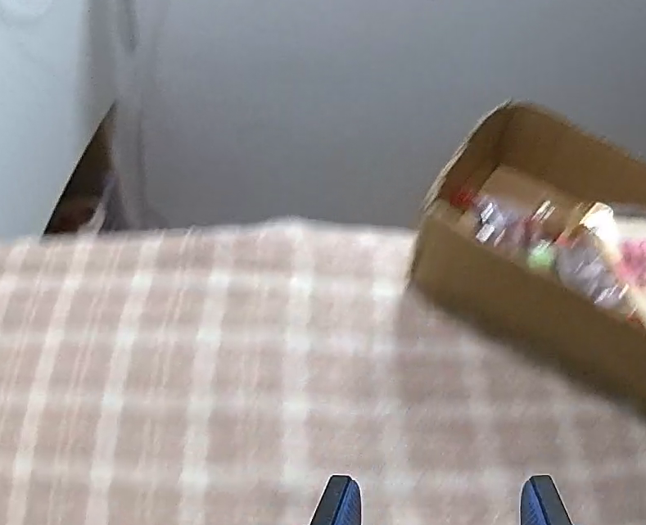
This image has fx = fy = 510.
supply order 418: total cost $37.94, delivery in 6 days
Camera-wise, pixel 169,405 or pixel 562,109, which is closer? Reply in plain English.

Of pixel 169,405 and pixel 562,109, nearest the camera position is pixel 169,405.

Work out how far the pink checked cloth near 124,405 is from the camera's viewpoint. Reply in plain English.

The photo places the pink checked cloth near 124,405 at a depth of 0.236 m.

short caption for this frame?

Open box of wrapped items on checked fabric

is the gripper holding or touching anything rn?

Nothing, as far as I can see

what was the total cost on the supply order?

The total cost was $37.94.

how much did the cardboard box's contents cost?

Can't tell what they cost from the photo.

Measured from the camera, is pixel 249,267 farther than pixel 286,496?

Yes

